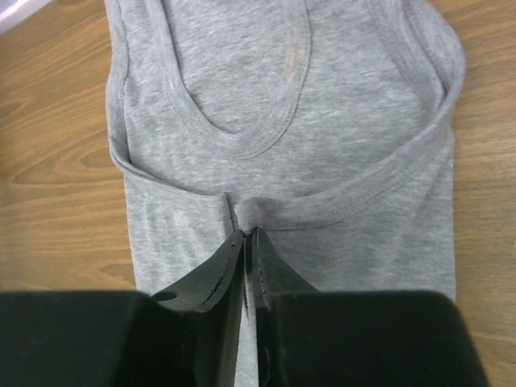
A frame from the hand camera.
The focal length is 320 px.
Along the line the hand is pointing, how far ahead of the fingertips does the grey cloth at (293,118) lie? 0.064 meters
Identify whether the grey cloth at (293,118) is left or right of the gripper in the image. right
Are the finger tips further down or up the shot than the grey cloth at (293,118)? down
